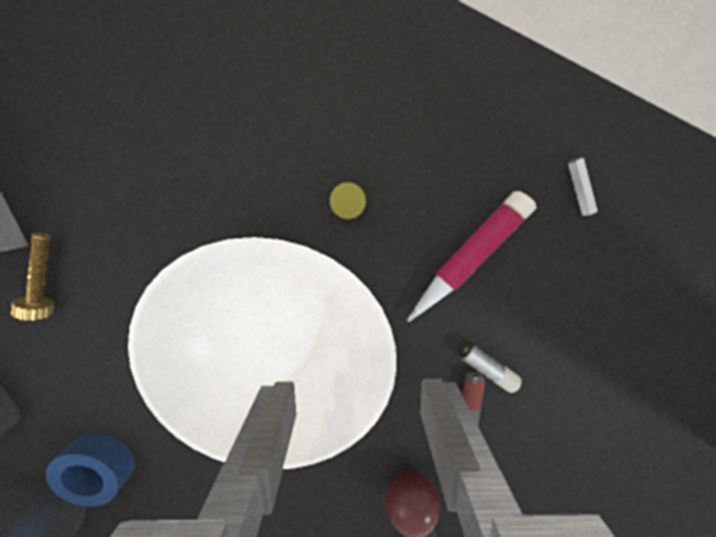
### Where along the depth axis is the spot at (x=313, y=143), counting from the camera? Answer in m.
I'd estimate 0.187 meters.

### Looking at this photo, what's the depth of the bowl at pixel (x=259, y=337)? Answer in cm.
It's roughly 21.9 centimeters from the lens.

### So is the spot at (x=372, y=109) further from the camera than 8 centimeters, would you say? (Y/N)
Y

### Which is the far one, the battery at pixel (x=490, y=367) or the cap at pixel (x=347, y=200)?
The battery is the more distant one.

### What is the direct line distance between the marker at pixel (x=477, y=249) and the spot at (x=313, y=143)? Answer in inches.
Close to 4.8 inches.

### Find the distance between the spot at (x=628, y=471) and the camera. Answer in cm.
About 26.9 centimeters from the camera.

